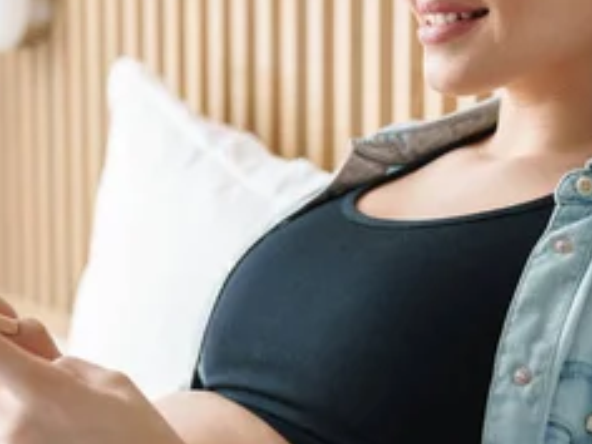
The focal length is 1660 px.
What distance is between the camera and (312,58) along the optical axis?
6.00ft

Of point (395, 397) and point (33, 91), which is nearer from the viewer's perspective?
point (395, 397)

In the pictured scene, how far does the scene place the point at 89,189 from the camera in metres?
2.33

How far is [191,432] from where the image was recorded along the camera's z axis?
123 cm

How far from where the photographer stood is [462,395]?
1.16m

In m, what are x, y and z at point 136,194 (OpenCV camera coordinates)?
(-0.18, -0.03, 1.84)

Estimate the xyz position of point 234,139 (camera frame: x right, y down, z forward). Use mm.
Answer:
(-67, -91, 1815)

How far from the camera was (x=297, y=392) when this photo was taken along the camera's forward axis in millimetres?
1217

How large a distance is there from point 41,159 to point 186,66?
45 centimetres

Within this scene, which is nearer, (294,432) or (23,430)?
(23,430)

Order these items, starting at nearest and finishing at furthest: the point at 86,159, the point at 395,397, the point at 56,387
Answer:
the point at 56,387
the point at 395,397
the point at 86,159

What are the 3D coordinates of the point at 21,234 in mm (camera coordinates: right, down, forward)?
(-416, 19, 2520)

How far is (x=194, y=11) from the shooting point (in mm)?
2040

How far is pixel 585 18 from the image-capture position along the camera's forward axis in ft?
4.08

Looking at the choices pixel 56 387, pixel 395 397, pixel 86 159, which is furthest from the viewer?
pixel 86 159

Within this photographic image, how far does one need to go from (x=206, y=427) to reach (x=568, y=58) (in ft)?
1.28

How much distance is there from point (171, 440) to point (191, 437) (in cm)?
20

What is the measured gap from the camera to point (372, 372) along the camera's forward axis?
1.18 meters

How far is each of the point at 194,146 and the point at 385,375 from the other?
70 centimetres

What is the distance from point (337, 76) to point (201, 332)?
45 centimetres

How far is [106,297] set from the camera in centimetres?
182

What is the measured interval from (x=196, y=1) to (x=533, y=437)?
1048 mm

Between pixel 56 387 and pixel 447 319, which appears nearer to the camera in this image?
pixel 56 387
